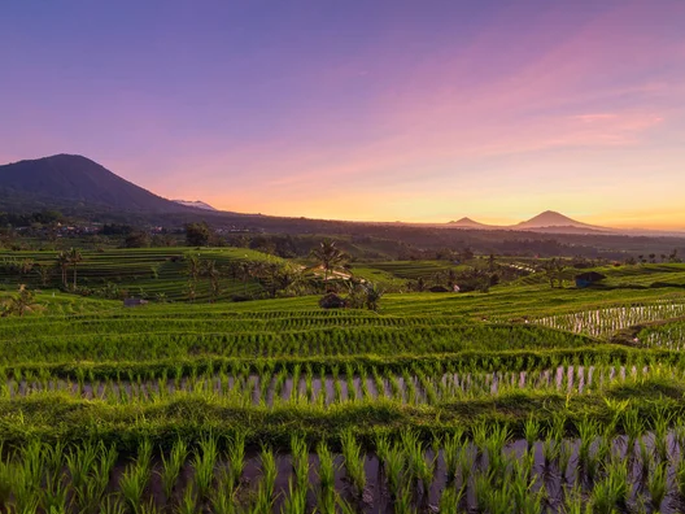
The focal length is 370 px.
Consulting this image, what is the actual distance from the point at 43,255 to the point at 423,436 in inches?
3835

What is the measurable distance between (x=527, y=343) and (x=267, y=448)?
40.2 feet

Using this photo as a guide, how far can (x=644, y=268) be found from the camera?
56563 millimetres

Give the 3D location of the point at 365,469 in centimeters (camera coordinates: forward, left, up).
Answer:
(528, -32, -305)

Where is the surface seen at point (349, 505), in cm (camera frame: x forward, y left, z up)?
(437, -8, -296)

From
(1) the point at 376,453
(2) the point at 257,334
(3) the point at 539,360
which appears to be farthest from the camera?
(2) the point at 257,334

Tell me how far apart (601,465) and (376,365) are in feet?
19.3

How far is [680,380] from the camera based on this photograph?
783 centimetres

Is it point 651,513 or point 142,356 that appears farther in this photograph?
point 142,356

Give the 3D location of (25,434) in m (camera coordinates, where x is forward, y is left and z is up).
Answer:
(5.44, 4.75, -2.66)

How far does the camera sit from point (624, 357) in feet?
39.0

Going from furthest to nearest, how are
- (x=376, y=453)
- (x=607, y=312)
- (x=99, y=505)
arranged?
(x=607, y=312)
(x=376, y=453)
(x=99, y=505)

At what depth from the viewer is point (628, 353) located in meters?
12.0

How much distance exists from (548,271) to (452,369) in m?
51.9

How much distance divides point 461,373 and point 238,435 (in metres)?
6.77

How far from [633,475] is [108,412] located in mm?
8011

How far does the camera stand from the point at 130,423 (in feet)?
19.1

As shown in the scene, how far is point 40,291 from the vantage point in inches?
2286

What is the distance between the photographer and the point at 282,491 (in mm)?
4667

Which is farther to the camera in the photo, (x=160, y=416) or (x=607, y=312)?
(x=607, y=312)

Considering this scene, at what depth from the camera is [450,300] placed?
3764cm

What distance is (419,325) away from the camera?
63.0 ft

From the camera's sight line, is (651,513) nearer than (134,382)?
Yes
